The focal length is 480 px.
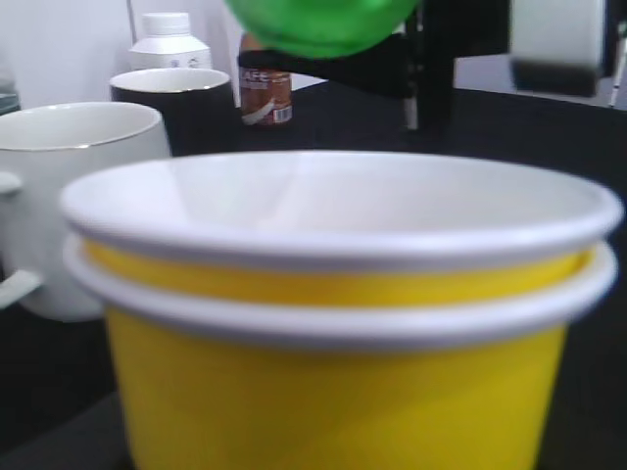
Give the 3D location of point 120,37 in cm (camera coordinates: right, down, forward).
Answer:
(-17.1, -16.0, 42.9)

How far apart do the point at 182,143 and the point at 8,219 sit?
0.405 ft

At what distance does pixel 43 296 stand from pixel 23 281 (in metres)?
0.013

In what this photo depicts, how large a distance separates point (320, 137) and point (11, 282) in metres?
0.299

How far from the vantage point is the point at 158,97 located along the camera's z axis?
0.292 metres

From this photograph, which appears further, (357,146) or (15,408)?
(357,146)

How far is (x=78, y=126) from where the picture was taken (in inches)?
9.86

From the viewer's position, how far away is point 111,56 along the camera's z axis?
427mm

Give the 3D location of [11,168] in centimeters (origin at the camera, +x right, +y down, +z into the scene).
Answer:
(-11.8, -2.0, 19.0)

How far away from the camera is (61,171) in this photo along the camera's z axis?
0.633ft

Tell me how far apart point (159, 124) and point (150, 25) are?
0.206m

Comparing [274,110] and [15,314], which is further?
[274,110]

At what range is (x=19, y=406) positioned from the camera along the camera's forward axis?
0.177 m

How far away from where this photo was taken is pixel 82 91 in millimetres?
414

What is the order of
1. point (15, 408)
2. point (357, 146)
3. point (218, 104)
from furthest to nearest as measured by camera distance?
1. point (357, 146)
2. point (218, 104)
3. point (15, 408)

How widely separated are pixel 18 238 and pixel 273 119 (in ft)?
1.004

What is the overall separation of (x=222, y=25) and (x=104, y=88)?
14.0 centimetres

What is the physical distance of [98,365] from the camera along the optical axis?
196 millimetres

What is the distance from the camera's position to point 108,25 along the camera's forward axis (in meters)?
0.419

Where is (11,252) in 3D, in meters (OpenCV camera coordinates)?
(-0.125, 0.014, 0.202)

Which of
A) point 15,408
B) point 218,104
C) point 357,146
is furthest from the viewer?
point 357,146

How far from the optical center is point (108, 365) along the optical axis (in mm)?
196
